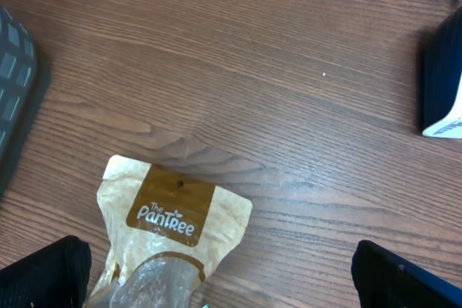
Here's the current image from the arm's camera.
Are you pointing at the brown Pantree pouch at [176, 218] closely enough that the miss is under 50 mm?
Answer:
nope
Still short of the brown Pantree pouch at [176, 218] after the jaws advance 200 mm straight ahead?
Answer:
nope
